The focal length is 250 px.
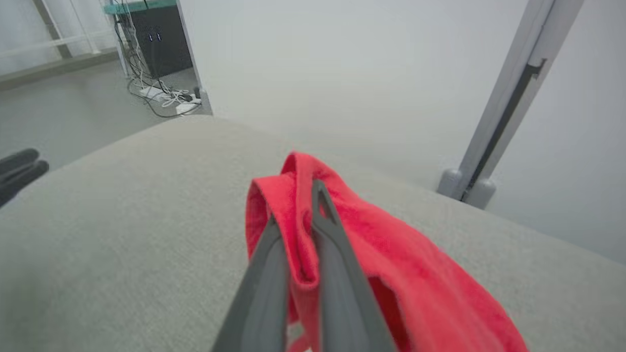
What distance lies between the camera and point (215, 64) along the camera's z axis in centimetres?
90.2

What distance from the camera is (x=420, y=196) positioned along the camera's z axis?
35.1 centimetres

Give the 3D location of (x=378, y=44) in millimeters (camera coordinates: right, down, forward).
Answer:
(144, -291, 543)

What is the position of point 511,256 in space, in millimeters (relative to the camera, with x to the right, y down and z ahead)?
(219, 88, 272)

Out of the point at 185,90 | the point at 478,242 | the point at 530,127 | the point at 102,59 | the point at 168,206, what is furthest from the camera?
the point at 102,59

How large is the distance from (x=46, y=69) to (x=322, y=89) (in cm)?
241.8

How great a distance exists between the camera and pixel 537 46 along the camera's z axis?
1.327 ft

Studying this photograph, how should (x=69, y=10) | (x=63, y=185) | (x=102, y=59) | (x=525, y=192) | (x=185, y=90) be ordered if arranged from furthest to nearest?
(x=102, y=59) → (x=69, y=10) → (x=185, y=90) → (x=525, y=192) → (x=63, y=185)

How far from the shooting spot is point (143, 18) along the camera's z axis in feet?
4.548

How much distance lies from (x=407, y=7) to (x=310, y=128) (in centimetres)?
40.1

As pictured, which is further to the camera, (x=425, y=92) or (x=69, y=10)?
(x=69, y=10)

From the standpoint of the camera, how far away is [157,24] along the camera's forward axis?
1.469m

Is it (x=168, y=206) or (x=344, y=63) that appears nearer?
(x=168, y=206)

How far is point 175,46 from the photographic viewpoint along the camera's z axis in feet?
5.298

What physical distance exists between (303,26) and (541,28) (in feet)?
1.585

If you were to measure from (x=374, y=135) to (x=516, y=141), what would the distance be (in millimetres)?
298

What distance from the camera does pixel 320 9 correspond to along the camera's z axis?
1.895ft

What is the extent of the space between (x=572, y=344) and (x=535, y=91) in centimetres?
41.4

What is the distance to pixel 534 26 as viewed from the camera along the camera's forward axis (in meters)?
0.393

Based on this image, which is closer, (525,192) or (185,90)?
(525,192)

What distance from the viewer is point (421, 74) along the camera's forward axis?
523mm

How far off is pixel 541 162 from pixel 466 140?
14.0 centimetres

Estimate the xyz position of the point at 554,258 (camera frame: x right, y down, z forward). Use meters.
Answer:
(0.271, 0.093, 0.273)
